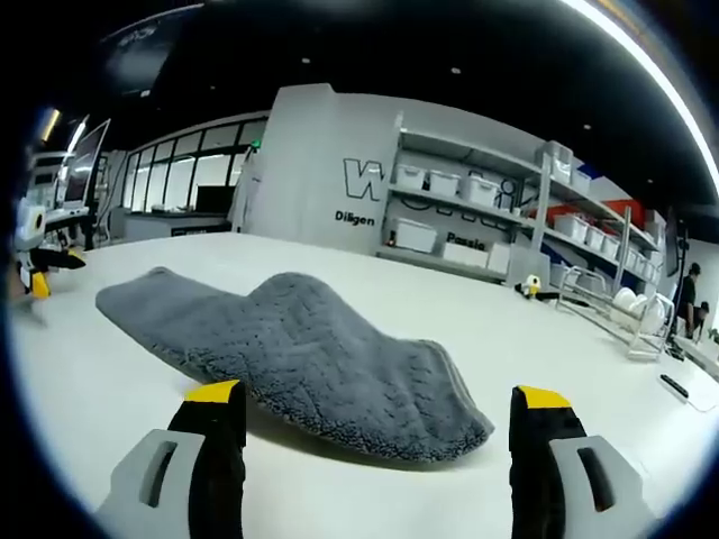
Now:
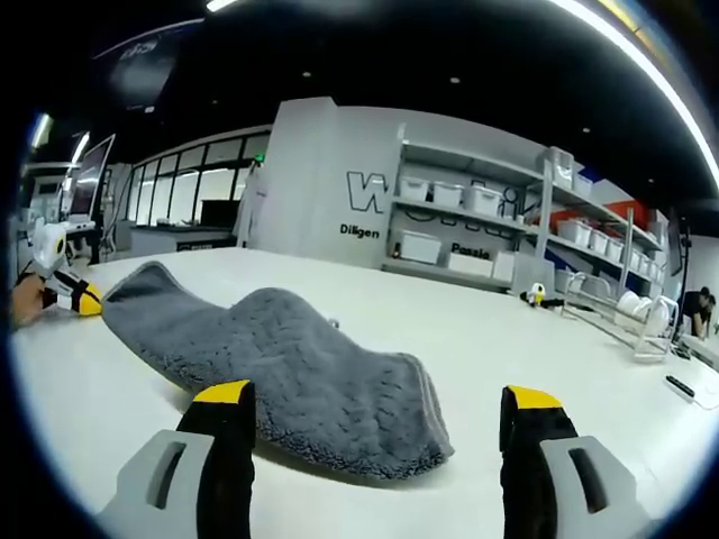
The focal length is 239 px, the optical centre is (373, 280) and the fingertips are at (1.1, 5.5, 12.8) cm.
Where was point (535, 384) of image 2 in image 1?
[543, 384]
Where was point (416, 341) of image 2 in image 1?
[420, 329]
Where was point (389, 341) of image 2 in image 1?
[398, 328]
